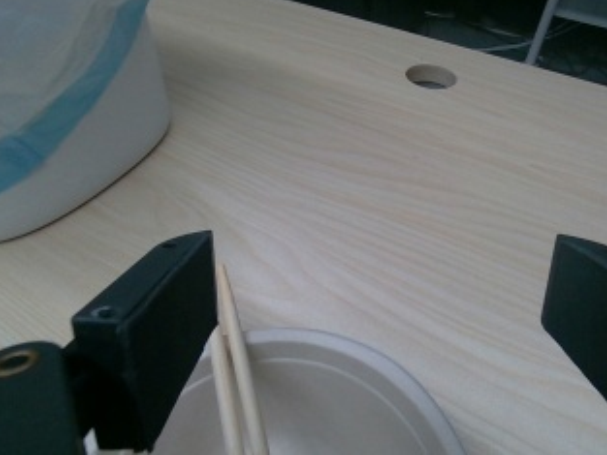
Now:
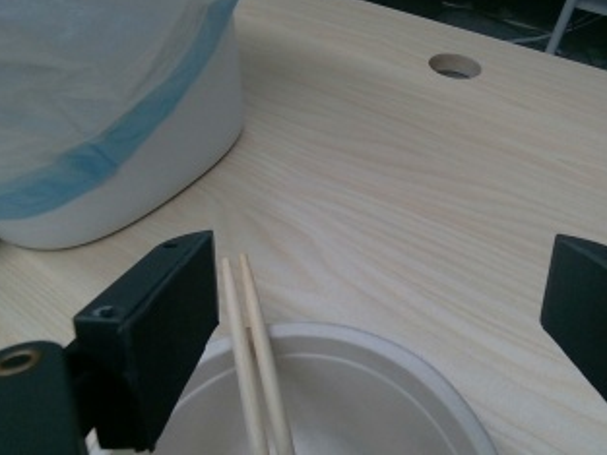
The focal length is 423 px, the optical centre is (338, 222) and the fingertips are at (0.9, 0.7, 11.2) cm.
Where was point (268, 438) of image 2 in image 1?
[243, 440]
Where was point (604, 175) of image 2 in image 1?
[574, 179]
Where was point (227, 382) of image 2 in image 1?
[206, 387]
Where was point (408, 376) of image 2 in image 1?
[381, 378]
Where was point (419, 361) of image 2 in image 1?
[393, 363]
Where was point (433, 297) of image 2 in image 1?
[408, 301]
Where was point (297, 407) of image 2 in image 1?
[273, 411]
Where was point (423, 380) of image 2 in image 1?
[395, 382]
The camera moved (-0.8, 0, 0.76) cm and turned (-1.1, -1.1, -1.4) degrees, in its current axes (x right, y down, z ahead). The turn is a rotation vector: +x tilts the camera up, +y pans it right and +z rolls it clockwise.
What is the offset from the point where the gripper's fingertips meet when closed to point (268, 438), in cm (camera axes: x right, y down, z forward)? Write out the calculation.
Match in image 1: (243, 440)
Lens distortion: small
Without the rotation = (243, 440) rotated by (1.1, 1.1, 1.4) degrees = (247, 427)
Disparity in x = 247 - 268 = -21 px
Pixels from centre = 247 - 338 = -91 px
Depth = (focal length × move right - pixels from centre × move ahead) / disparity = (423 × (-0.8) - (-91) × 0.76) / (-21) = (-338.4 - (-69.16)) / (-21) = -269.24 / (-21) = 12.8 cm
Right of the camera = (x - centre x) × depth / focal length = (268 - 338) × 12.8 / 423 = -2.1 cm
Down from the camera = (y - centre y) × depth / focal length = (438 - 222) × 12.8 / 423 = 6.5 cm
Offset = (right, down, depth) - fingertips = (-2.1, 6.5, 12.8) - (0.9, 0.7, 11.2) = (-3.0, 5.8, 1.6) cm
Between the fingers? no
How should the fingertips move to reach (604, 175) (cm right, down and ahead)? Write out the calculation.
Match in image 1: (574, 179)
Lens distortion: small
Without the rotation = (574, 179) rotated by (1.1, 1.1, 1.4) degrees = (586, 176)
Disparity in x = 586 - 604 = -18 px
Pixels from centre = 586 - 338 = 248 px
Depth = (focal length × move right - pixels from centre × move ahead) / disparity = (423 × (-0.8) - 248 × 0.76) / (-18) = (-338.4 - 188.48) / (-18) = -526.88 / (-18) = 29.3 cm
Right of the camera = (x - centre x) × depth / focal length = (604 - 338) × 29.3 / 423 = 18.4 cm
Down from the camera = (y - centre y) × depth / focal length = (175 - 222) × 29.3 / 423 = -3.3 cm
Offset = (right, down, depth) - fingertips = (18.4, -3.3, 29.3) - (0.9, 0.7, 11.2) = (17.5, -4.0, 18.1) cm
Between the fingers? no
